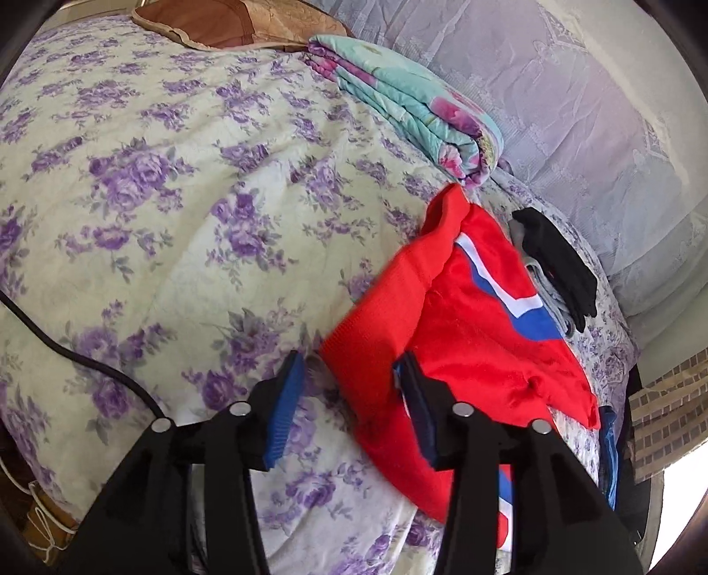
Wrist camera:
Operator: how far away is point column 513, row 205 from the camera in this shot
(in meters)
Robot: 0.628 m
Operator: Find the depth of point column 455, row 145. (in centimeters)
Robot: 40.1 cm
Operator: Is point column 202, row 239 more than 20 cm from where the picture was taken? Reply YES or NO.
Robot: NO
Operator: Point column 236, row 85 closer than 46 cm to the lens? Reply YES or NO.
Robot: YES
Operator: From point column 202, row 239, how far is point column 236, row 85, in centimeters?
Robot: 23.7 cm
